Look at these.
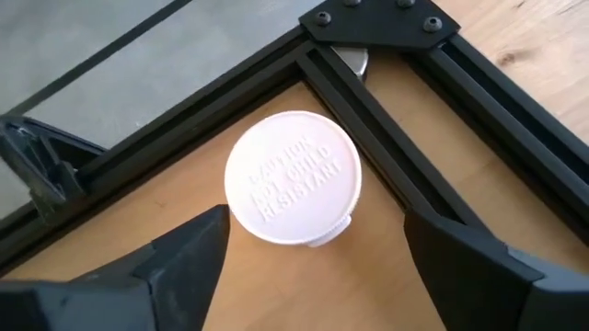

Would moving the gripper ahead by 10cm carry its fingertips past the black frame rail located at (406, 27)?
Yes.
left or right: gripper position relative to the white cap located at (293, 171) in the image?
Right.
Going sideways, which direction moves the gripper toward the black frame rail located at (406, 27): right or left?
Right.
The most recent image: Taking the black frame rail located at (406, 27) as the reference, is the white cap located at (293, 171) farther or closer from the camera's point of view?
Closer.
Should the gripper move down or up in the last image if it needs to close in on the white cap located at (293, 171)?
Up.
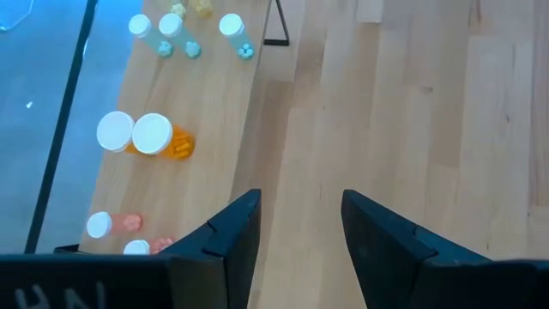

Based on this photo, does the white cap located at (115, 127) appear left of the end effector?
Yes.
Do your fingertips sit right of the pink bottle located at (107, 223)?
Yes.
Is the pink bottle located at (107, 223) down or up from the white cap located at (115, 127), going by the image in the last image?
Down.
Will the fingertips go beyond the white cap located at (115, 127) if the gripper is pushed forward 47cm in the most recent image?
Yes.
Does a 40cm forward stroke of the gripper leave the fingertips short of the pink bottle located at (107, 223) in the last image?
No.
